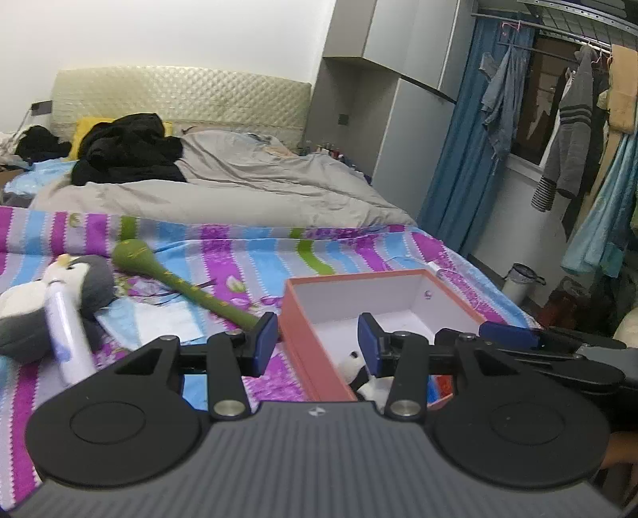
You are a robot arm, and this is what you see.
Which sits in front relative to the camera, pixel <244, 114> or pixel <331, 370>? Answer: pixel <331, 370>
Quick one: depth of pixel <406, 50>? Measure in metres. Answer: 1.71m
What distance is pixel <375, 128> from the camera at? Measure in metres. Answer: 2.12m
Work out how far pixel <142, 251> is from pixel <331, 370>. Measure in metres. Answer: 0.52m
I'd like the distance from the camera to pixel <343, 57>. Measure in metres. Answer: 1.79m
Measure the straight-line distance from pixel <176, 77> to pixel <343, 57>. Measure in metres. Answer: 1.15m
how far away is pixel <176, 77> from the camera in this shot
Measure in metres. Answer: 1.56m
